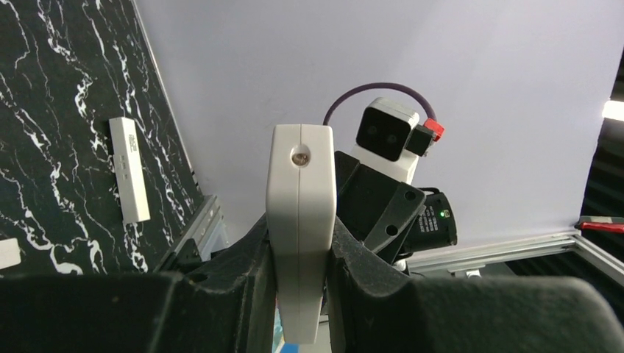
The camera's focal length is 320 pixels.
Point [519, 34] — depth in centimetres? Say it as you would aloud. Sixty-four centimetres
What distance is point [54, 257] from the camera at in centimetres? Say it as you would aloud. Thirty-three centimetres
Can you tell me whether the white bar @ [129, 169] or point [172, 282] is closer to the camera? Point [172, 282]
